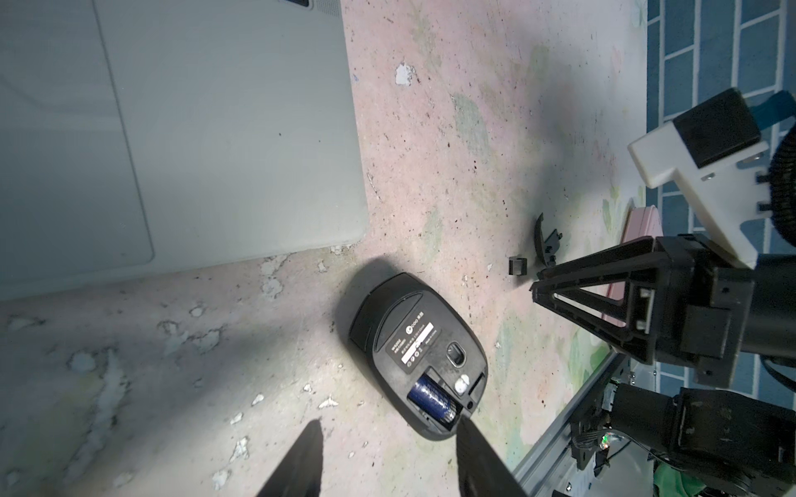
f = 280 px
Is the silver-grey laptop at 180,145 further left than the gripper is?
Yes.
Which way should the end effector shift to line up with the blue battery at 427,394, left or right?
Right.
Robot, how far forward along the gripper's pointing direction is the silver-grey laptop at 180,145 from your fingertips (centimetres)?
3.7 centimetres.
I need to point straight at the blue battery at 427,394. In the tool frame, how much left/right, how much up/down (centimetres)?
Right: 1.9 centimetres and down: 2.6 centimetres.
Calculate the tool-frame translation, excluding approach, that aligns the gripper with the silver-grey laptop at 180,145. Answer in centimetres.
Left: 6.9 centimetres and up: 8.0 centimetres.
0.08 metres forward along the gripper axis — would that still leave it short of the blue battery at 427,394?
No.
